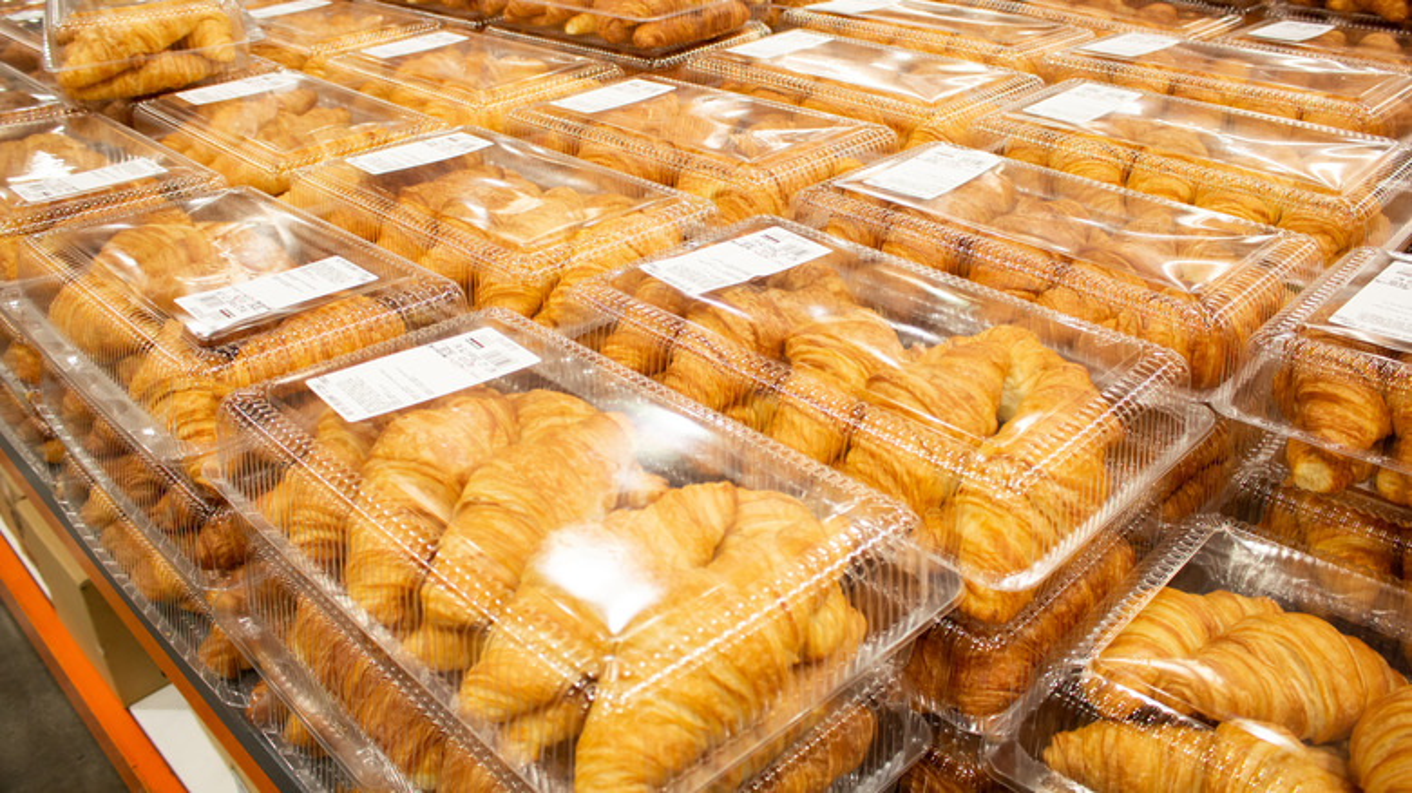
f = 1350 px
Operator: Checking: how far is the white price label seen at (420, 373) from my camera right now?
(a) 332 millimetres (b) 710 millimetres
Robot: (b)
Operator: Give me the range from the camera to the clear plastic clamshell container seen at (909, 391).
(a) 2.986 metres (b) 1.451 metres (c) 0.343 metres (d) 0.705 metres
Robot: (d)
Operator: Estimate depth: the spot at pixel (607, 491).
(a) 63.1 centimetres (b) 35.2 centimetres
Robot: (a)
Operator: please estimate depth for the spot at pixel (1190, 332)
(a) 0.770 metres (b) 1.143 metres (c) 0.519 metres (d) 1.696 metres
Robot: (a)
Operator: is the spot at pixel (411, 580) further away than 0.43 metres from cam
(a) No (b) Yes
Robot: (b)
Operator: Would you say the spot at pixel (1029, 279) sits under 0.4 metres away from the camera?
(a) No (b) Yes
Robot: (a)
